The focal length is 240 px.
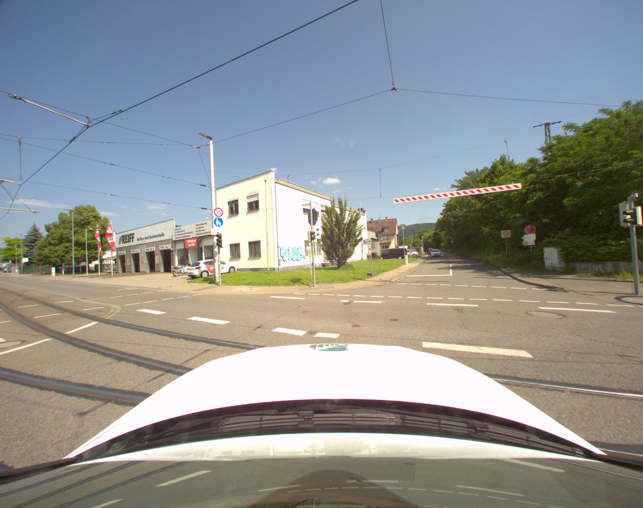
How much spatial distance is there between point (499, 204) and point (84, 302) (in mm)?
32696

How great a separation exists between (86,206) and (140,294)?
46.8 meters

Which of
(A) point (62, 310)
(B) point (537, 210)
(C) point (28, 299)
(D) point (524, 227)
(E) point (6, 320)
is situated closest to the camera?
(E) point (6, 320)

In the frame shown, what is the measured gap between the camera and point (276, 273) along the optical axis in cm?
1781

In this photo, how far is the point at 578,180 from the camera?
47.2 ft

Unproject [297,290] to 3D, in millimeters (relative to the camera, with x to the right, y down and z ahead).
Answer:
(-1415, 1829, 11929)

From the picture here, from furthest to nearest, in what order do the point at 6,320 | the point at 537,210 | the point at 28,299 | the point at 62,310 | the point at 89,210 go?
1. the point at 89,210
2. the point at 537,210
3. the point at 28,299
4. the point at 62,310
5. the point at 6,320

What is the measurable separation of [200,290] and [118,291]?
6363 mm

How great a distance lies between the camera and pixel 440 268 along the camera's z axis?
20.3 meters

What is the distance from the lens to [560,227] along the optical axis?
15432 millimetres

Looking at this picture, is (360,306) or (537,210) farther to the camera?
(537,210)

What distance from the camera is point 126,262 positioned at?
38.1 metres

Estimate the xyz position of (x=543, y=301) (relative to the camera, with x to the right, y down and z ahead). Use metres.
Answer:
(6.78, 1.52, 7.50)

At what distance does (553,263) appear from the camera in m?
13.3

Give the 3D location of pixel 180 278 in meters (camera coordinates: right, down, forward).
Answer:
(-13.17, 2.29, 21.81)

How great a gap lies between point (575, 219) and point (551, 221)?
3.64 feet

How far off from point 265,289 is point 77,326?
23.0 feet

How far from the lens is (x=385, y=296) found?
30.9 feet

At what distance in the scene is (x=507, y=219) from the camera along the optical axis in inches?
795

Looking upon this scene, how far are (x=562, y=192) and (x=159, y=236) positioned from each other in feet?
134

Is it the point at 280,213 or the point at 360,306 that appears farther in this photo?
the point at 280,213

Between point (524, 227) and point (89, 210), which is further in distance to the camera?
point (89, 210)

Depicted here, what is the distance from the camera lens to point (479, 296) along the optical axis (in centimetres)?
878
